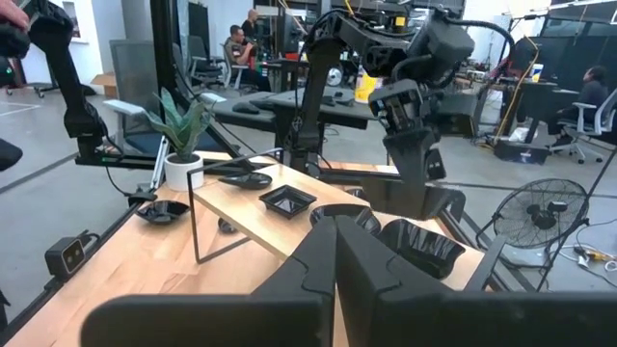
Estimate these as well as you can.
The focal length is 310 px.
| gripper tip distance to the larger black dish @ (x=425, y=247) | 11.7in |
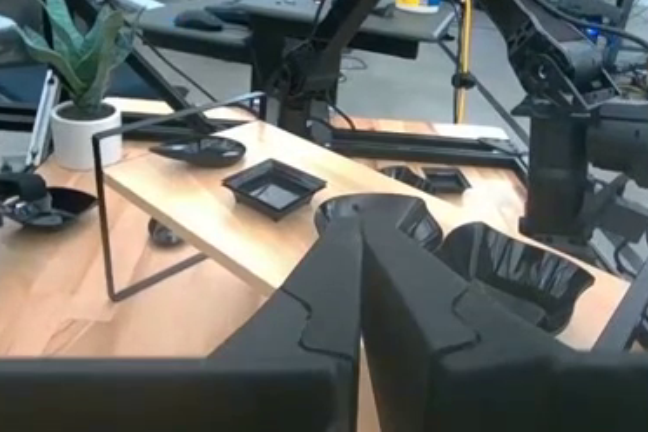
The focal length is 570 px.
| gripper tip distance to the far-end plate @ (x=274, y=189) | 13.8in |
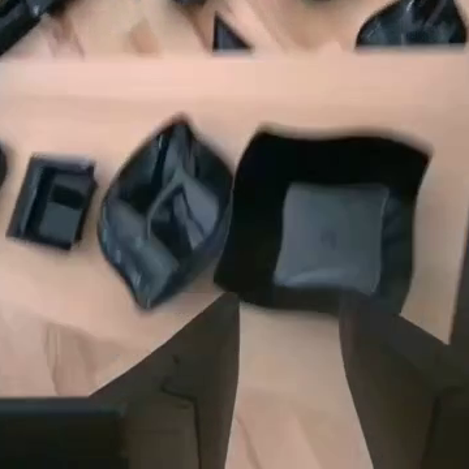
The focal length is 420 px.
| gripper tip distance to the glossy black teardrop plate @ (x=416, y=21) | 13.8in |
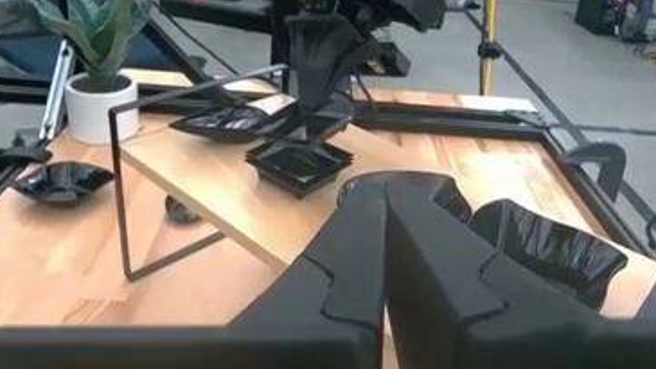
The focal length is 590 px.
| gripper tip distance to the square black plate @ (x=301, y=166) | 13.6in |
